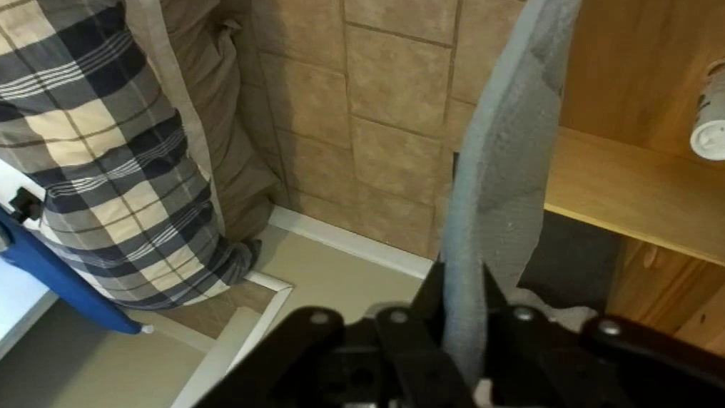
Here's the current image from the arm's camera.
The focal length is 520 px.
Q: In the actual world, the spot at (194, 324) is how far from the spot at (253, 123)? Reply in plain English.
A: The distance is about 1.42 m.
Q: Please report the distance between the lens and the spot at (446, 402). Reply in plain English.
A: Close to 0.09 m.
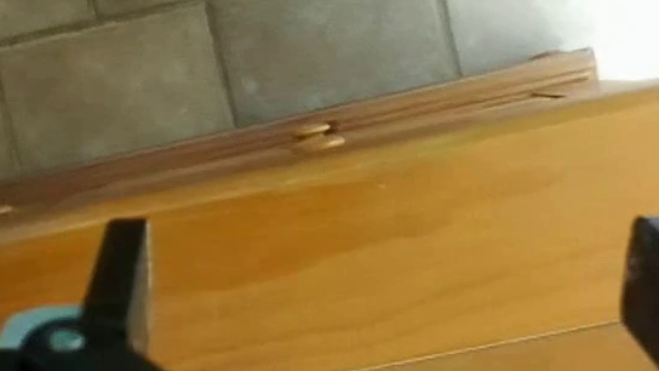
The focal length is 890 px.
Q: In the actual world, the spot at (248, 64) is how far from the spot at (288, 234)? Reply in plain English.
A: The distance is about 0.93 m.
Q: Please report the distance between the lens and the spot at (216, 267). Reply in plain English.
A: Close to 0.36 m.
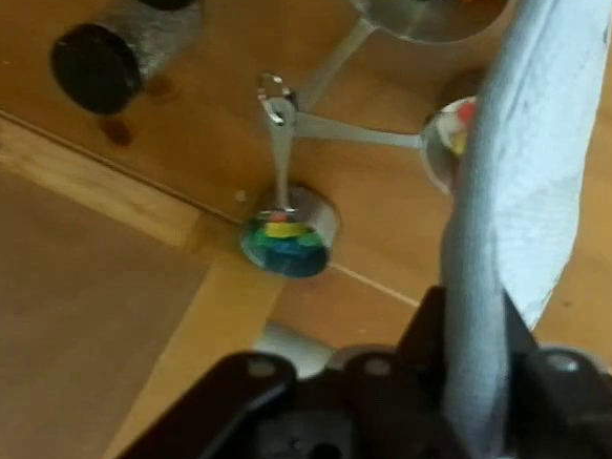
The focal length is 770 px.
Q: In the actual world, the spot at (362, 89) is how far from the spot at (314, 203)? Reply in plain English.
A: The distance is about 0.09 m.
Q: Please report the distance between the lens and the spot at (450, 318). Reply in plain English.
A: Close to 0.14 m.
